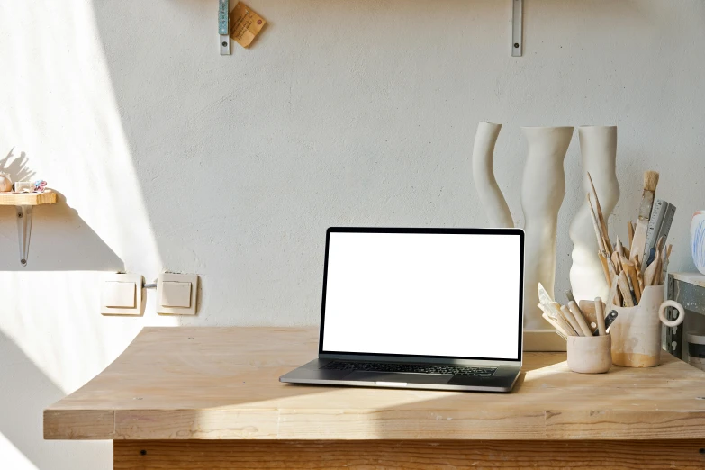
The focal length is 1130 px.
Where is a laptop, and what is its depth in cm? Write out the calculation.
Position in the image: (420, 310)
Edges: (320, 322), (522, 293)
Apparent size = √((522 − 320)² + (322 − 293)²) = 204 px
Real size ≈ 35.2 cm
Depth = focal length × real size / apparent size = 1130 × 35.2 / 204 = 195.0 cm
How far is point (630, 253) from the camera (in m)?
1.962
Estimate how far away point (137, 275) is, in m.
2.301
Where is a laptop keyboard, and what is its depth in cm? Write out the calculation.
Position in the image: (409, 368)
Edges: (322, 366), (493, 372)
Apparent size = √((493 − 322)² + (372 − 366)²) = 171 px
Real size ≈ 28.3 cm
Depth = focal length × real size / apparent size = 1130 × 28.3 / 171 = 187.0 cm
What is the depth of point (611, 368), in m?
1.913
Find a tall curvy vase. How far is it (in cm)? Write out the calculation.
Position in the image: (541, 212)
Edges: (534, 329), (548, 127)
Apparent size = √((548 − 534)² + (329 − 127)²) = 202 px
Real size ≈ 37.8 cm
Depth = focal length × real size / apparent size = 1130 × 37.8 / 202 = 211.5 cm
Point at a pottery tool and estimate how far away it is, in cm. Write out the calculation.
Position in the image: (644, 213)
Edges: (635, 255), (653, 171)
Apparent size = √((653 − 635)² + (255 − 171)²) = 86 px
Real size ≈ 14.9 cm
Depth = focal length × real size / apparent size = 1130 × 14.9 / 86 = 195.8 cm
